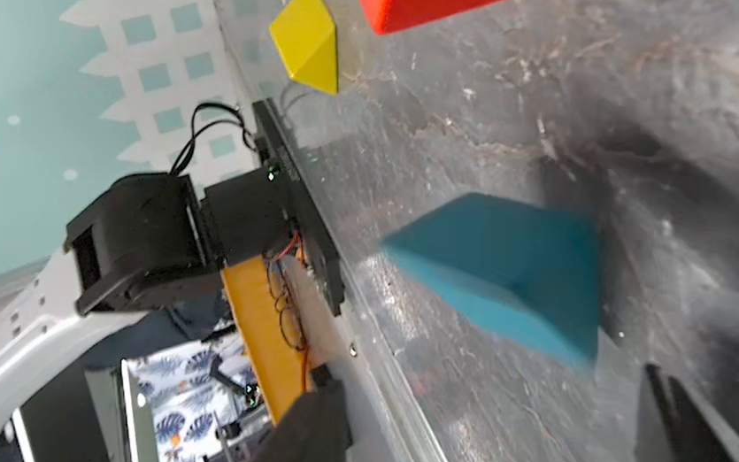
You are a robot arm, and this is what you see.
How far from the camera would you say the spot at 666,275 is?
Around 0.096 m.
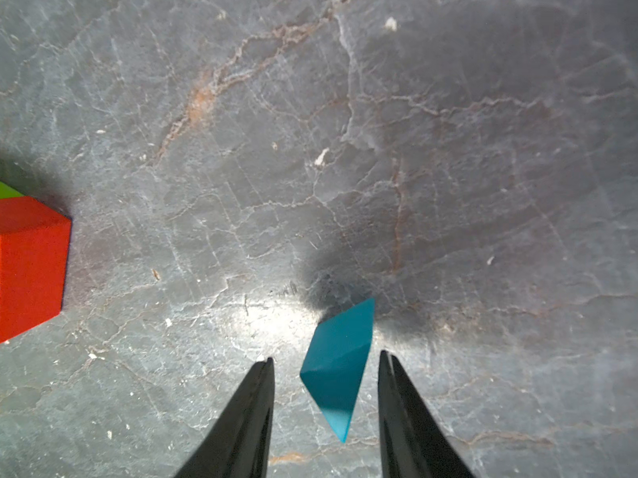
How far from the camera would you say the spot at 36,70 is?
Around 0.125 m.
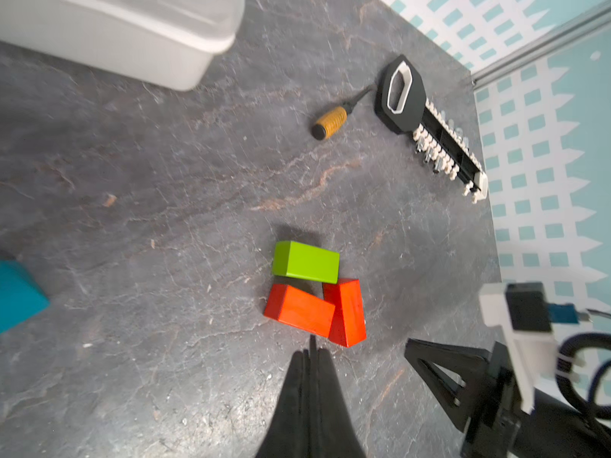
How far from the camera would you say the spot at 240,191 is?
Around 0.238 m.
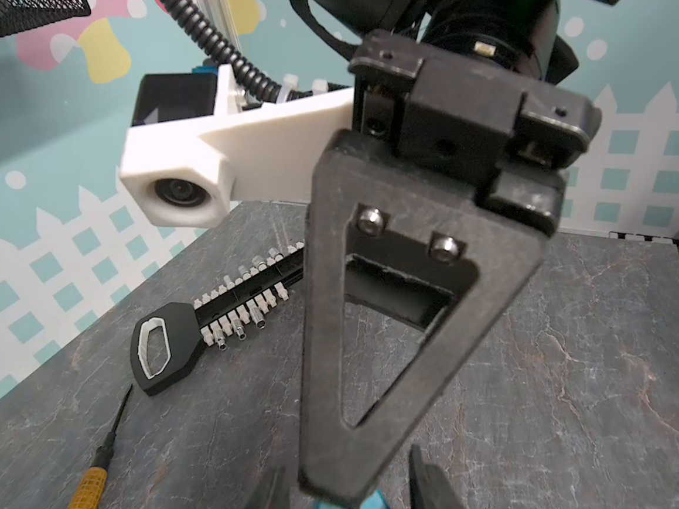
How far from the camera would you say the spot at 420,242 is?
Around 0.106 m.
